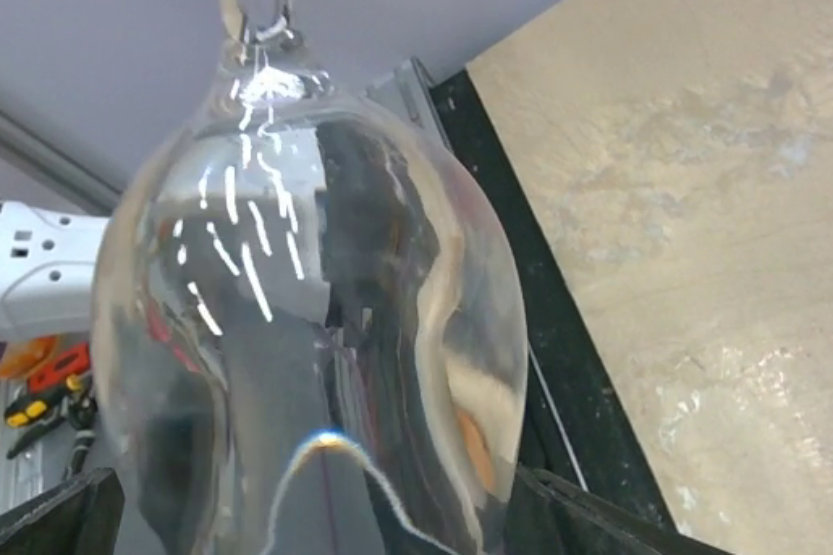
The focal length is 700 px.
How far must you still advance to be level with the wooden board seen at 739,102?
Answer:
About 329 mm.
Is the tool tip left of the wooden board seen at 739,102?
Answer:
Yep.
